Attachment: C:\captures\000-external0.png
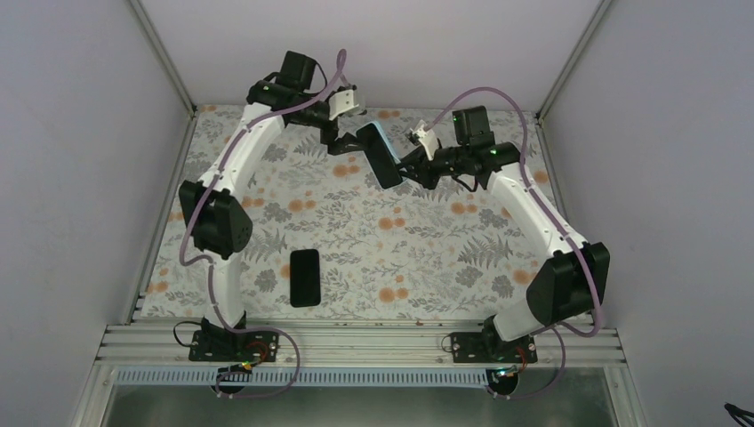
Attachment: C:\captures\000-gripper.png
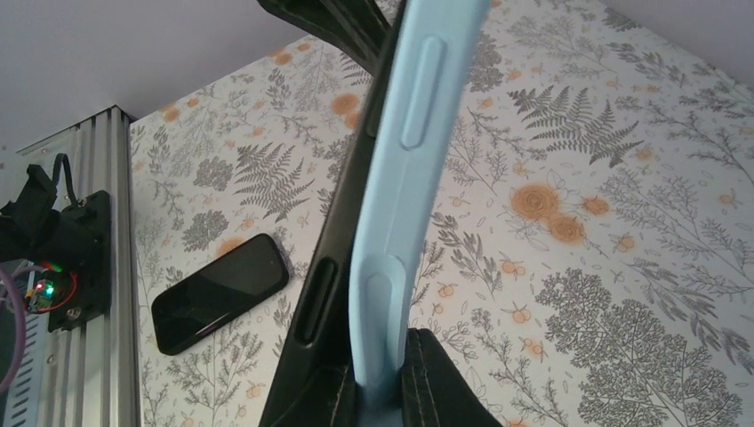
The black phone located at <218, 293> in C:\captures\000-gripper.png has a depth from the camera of 409 millimetres.
